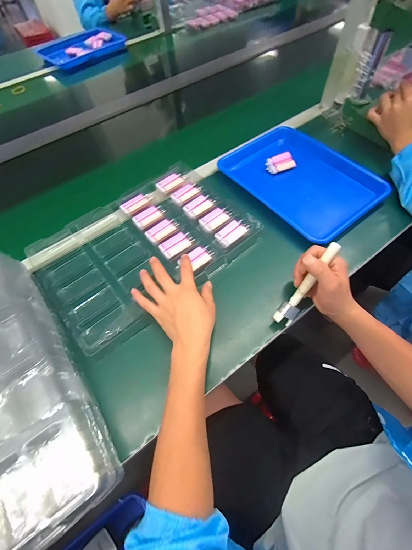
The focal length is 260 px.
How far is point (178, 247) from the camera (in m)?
0.53
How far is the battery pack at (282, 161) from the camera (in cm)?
63.0
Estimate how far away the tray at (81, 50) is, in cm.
113.3
